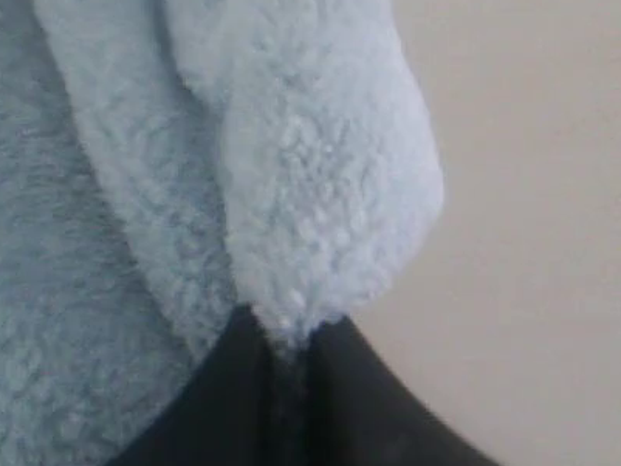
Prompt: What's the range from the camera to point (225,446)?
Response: 7.6 centimetres

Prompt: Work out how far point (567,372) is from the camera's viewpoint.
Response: 24.6 centimetres

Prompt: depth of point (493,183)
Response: 22.6 centimetres

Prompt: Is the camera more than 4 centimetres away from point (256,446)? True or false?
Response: true

